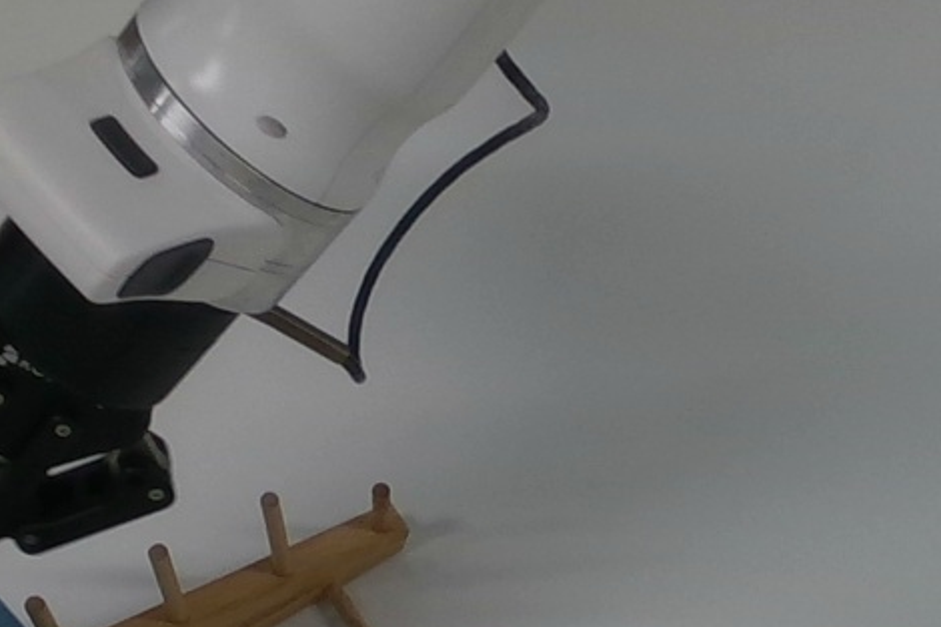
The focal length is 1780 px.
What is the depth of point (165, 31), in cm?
50.6
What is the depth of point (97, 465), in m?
0.635
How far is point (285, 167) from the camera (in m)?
0.517
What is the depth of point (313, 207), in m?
0.526
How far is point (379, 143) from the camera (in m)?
0.525
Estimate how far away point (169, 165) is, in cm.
49.8
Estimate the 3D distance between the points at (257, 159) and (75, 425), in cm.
12.9
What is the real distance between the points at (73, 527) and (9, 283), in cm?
11.1
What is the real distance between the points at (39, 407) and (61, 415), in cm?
0.8
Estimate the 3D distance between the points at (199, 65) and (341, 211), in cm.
6.2
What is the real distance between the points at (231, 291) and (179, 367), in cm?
4.3
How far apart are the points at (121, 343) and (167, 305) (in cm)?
2.0
